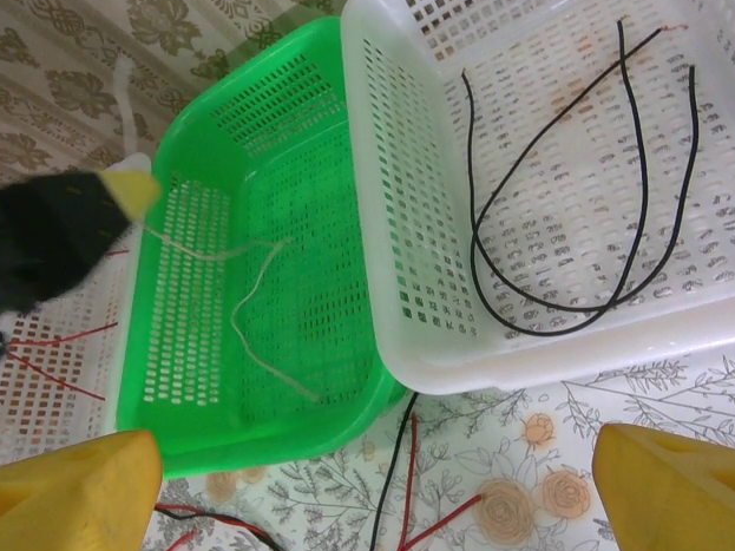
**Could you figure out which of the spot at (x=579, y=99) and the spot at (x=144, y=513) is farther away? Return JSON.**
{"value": "spot at (x=579, y=99)"}

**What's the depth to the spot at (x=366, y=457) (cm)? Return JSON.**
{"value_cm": 35.4}

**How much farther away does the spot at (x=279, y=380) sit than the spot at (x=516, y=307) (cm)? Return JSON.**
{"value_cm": 10.0}

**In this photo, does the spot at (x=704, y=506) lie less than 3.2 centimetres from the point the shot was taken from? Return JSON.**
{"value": false}

